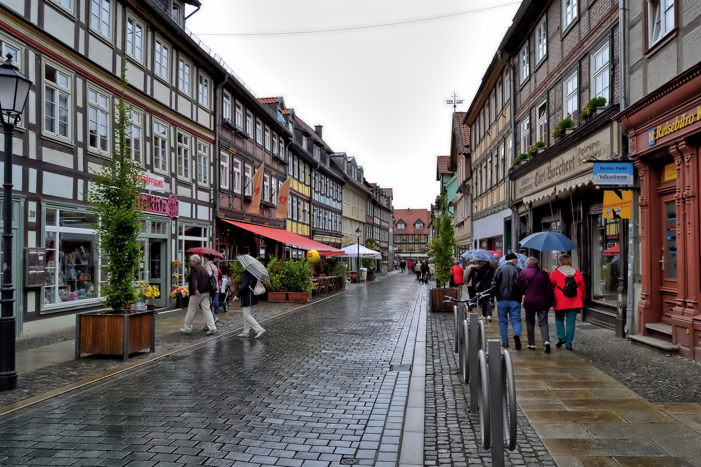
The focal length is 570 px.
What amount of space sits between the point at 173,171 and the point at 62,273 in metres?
6.55

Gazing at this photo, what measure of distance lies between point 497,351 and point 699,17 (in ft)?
24.9

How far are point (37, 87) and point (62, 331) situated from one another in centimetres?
538

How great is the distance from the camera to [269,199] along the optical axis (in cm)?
3047

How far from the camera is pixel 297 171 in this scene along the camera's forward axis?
38.2 metres

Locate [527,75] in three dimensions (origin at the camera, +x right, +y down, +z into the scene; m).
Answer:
(6.29, -5.63, 20.22)

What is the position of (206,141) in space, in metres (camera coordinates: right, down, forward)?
(-5.61, -3.60, 22.22)

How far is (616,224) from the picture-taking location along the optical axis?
12.5 metres

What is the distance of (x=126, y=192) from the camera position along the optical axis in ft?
31.1

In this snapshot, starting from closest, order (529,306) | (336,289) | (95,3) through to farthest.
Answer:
1. (529,306)
2. (95,3)
3. (336,289)

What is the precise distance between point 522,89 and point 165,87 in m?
12.6

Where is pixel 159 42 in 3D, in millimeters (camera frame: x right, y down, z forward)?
(-6188, -6188, 18453)

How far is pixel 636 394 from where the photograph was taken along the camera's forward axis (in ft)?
21.8

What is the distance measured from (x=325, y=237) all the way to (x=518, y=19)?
29.5 meters

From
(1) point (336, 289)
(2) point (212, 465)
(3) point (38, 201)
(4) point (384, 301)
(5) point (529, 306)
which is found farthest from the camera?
(1) point (336, 289)

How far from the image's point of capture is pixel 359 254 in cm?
3728

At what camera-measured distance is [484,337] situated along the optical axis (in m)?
6.09

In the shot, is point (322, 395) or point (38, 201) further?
point (38, 201)

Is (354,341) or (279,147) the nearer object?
(354,341)

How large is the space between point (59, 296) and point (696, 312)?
1294 cm

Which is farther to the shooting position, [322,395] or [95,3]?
[95,3]

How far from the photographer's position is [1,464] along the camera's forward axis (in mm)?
4520

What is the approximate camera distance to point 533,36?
63.9ft
